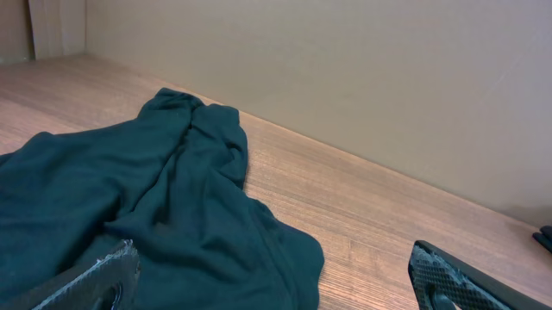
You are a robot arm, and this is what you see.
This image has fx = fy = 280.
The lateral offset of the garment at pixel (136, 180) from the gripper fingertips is 0.154 meters to the left.
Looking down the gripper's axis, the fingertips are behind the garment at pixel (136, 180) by 0.192 meters.
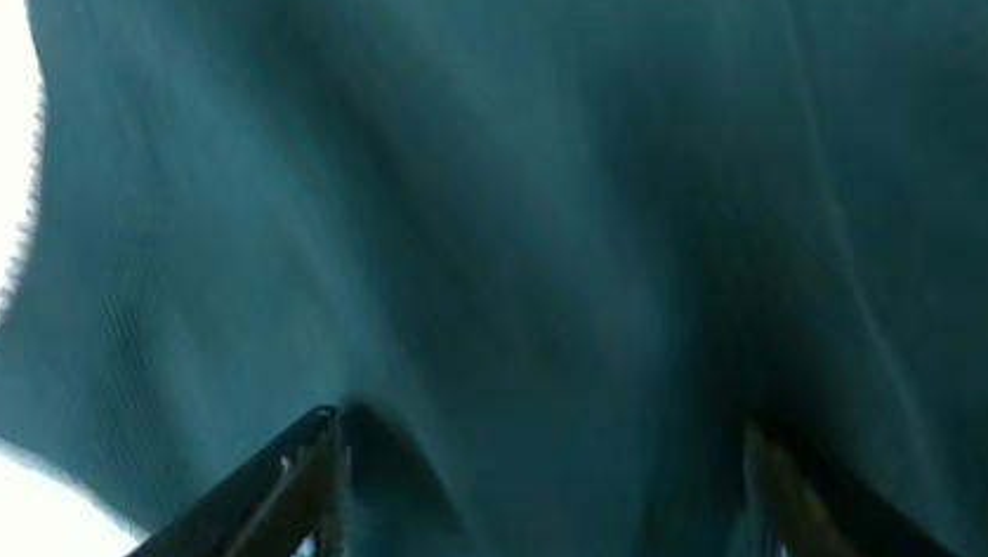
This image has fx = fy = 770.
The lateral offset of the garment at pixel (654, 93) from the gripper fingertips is 0.013 meters to the right.
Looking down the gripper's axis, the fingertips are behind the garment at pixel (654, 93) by 0.020 meters.
